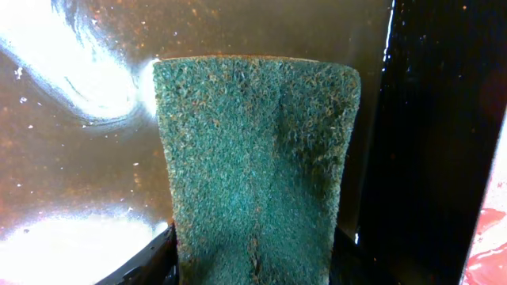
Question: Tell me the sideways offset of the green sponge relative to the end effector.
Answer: 0.1cm right

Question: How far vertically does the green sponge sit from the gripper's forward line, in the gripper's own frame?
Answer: 3.9cm up

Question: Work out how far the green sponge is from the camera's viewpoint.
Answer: 6.6cm

